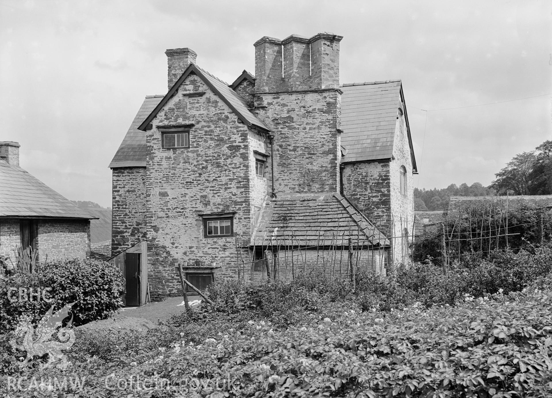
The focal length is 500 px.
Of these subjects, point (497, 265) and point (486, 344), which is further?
point (497, 265)

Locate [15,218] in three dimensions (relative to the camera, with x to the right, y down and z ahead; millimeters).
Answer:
(-10520, 808, 20250)

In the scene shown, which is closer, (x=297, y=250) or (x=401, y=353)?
(x=401, y=353)

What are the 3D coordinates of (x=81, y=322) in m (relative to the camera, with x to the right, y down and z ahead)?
(-5.51, 3.50, 14.18)

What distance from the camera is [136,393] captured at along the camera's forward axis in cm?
700

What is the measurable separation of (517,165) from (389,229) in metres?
49.3

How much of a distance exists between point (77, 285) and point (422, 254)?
54.4 feet

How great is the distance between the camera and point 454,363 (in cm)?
607

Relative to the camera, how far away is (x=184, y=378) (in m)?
7.05

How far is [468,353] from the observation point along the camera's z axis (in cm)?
608

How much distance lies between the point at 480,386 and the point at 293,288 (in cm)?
741

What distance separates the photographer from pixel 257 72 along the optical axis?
20.1 metres

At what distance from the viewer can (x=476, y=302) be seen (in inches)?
361

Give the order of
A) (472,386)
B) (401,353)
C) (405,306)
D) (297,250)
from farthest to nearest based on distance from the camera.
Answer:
(297,250)
(405,306)
(401,353)
(472,386)

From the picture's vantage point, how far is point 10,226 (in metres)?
20.1

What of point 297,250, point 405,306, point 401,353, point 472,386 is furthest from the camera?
point 297,250

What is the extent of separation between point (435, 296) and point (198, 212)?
9.61 metres

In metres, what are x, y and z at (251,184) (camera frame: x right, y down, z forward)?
(-0.90, -0.52, 18.33)

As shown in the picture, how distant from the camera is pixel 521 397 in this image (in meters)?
5.36

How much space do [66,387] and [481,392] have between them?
6.00 meters

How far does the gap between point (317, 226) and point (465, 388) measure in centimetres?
1207

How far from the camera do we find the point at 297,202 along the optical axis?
1905 cm

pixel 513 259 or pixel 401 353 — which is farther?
pixel 513 259
